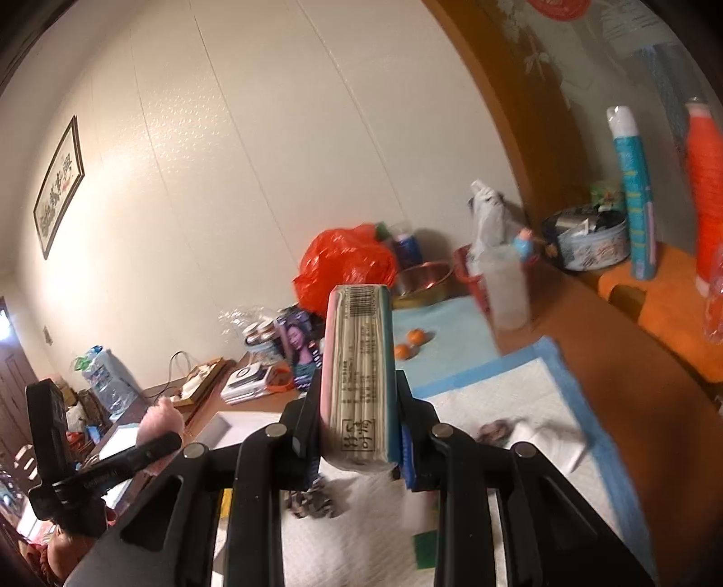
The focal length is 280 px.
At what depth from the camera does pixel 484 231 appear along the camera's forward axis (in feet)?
1.713

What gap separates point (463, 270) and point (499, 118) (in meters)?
0.520

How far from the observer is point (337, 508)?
282mm

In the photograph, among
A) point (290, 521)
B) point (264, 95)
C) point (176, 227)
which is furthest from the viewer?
point (176, 227)

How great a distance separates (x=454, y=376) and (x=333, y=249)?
1.353ft

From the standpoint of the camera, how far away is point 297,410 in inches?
3.64

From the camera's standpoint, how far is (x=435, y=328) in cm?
58.3

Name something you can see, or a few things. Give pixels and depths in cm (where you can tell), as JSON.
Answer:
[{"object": "tissue pack", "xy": [359, 370], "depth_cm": 10.3}, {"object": "patterned cloth", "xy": [312, 499], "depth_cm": 28.0}, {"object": "green sponge", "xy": [424, 548]}]

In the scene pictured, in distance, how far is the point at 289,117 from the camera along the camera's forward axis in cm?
72.3

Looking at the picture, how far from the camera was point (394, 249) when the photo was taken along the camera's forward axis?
778 millimetres

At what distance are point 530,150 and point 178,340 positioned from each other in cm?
158.9

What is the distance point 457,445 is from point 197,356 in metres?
1.366

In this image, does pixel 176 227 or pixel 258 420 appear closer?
pixel 258 420

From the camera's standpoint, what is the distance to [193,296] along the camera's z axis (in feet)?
3.363

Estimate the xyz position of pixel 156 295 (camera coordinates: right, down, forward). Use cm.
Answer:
(-94.4, -4.2, 105.0)

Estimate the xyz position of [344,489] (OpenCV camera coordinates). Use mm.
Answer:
(-19, 242, 307)

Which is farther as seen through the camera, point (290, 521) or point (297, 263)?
point (297, 263)

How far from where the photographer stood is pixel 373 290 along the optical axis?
124 mm
